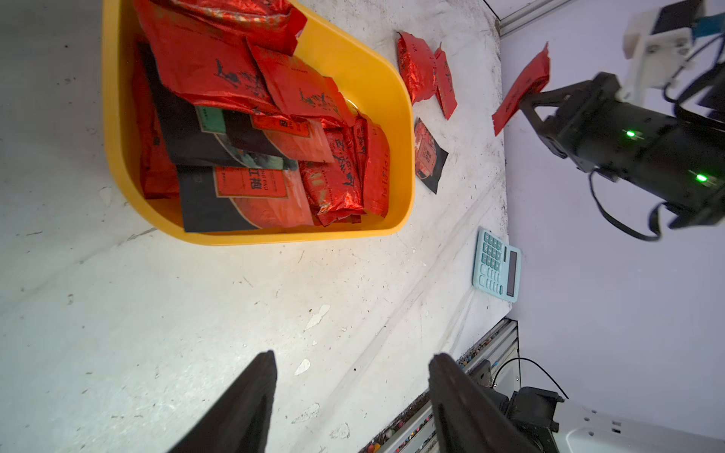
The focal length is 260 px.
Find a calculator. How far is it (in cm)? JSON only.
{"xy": [497, 266], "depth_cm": 55.8}
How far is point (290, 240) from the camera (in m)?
0.181
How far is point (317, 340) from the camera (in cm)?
27.0
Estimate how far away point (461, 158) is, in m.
0.503
